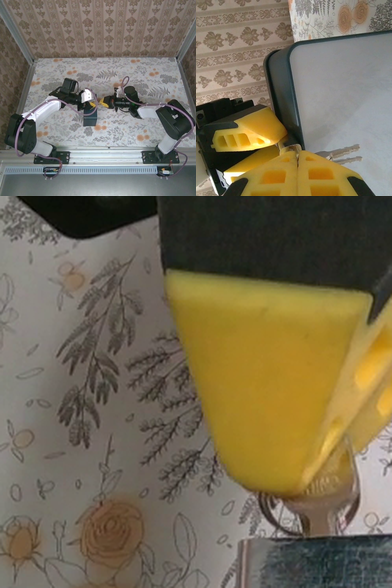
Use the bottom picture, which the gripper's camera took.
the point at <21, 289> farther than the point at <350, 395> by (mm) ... 247
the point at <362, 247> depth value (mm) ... 86
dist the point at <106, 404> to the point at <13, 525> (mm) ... 64
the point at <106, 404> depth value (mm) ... 292
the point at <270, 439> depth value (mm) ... 100
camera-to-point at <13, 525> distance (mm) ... 272
